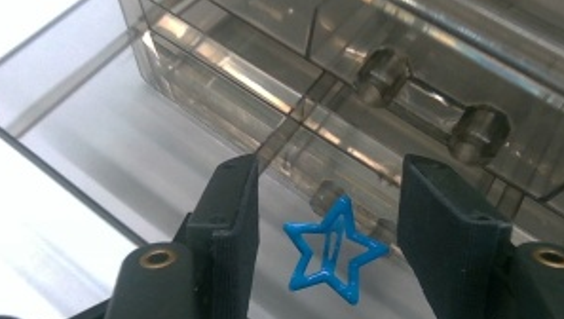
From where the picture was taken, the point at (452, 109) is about 3.6 inches away.
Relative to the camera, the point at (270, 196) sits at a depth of 6.7 inches.
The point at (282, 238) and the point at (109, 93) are 4.1 inches apart.
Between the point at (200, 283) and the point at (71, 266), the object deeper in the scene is the point at (71, 266).
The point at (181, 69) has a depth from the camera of 6.5 inches.
